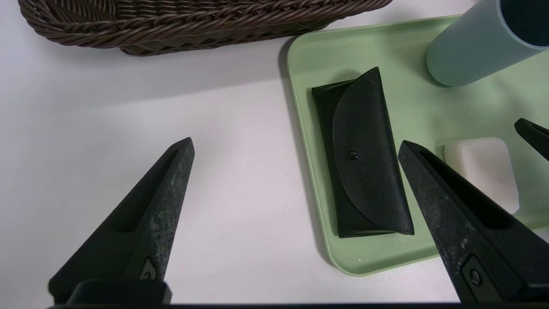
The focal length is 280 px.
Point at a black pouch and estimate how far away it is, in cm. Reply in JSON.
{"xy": [372, 211], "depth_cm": 26.6}
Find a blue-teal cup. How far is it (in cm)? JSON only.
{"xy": [498, 34], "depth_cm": 23.5}
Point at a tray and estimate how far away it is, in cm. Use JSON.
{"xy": [441, 115], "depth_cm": 32.7}
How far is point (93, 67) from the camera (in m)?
0.292
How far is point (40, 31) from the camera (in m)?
0.190
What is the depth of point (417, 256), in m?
0.296
